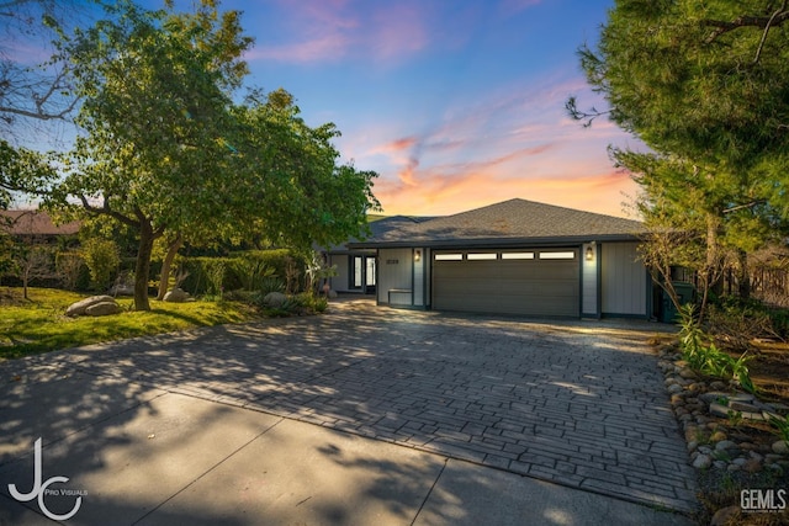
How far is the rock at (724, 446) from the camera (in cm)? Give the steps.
Opposite edges: (713, 448), (737, 444)
Physical span ≈ 20.0 cm
Span in pixels = √((737 - 713)² + (448 - 444)²) = 24 px
Focal length ≈ 390 px
Distance = focal length × physical span / span in pixels = 390 × 20.0 / 24 = 325.0 cm
